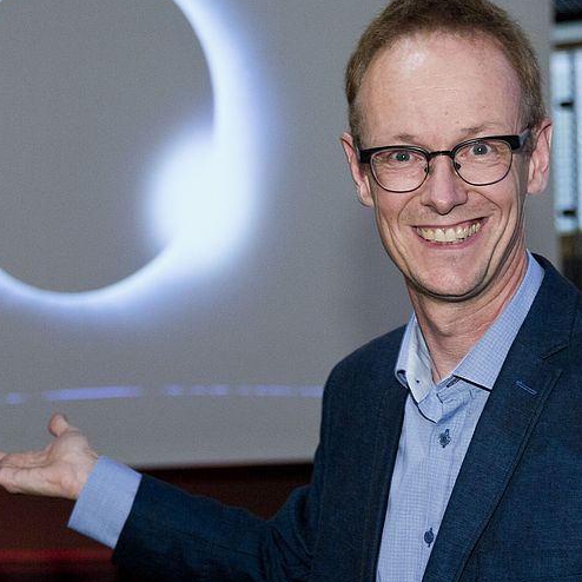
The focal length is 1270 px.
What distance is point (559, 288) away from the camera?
1.50 metres

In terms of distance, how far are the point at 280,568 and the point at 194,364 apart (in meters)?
2.34

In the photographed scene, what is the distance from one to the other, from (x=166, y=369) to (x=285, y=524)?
2.34 metres

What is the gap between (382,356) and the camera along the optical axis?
1.70 metres

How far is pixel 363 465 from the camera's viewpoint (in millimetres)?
1579

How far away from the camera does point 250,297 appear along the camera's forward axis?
4010mm

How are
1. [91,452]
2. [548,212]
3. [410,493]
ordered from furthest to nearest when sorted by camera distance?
[548,212] → [91,452] → [410,493]

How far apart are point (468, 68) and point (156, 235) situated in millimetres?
2724

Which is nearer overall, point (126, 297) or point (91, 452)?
point (91, 452)

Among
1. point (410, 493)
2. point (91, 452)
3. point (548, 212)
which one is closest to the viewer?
point (410, 493)

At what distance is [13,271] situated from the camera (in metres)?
4.19

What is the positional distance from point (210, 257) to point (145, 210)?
0.26 metres

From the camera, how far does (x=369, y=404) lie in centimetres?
164

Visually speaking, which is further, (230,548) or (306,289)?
(306,289)

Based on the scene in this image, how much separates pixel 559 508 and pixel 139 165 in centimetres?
298

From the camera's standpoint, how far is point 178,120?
412cm

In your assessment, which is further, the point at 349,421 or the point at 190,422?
the point at 190,422

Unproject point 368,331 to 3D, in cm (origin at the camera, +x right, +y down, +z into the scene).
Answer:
(24, 12, 387)

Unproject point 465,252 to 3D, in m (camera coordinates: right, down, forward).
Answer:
(0.20, -0.04, 1.45)

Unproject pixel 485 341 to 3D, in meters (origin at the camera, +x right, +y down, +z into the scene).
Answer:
(0.23, 0.06, 1.47)

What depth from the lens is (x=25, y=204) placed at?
4.17m

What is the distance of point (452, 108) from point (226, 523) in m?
0.68

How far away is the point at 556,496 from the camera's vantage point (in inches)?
52.1
